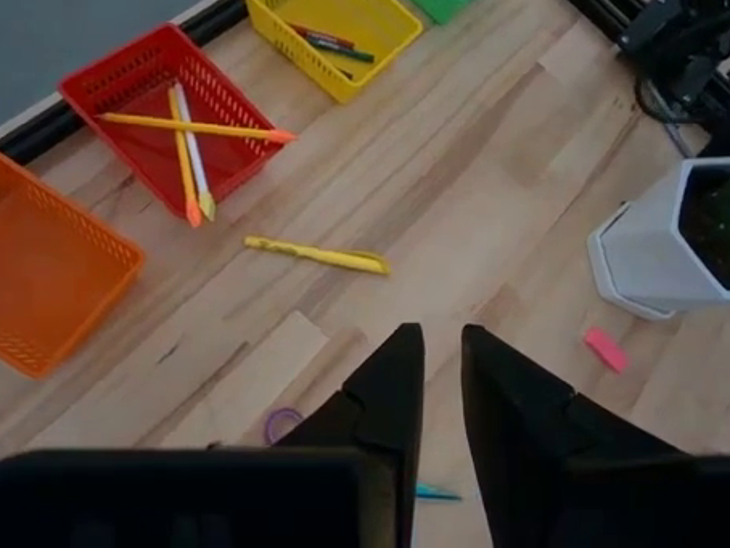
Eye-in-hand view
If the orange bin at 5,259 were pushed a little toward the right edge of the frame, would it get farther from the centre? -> no
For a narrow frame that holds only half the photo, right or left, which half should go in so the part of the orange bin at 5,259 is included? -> left
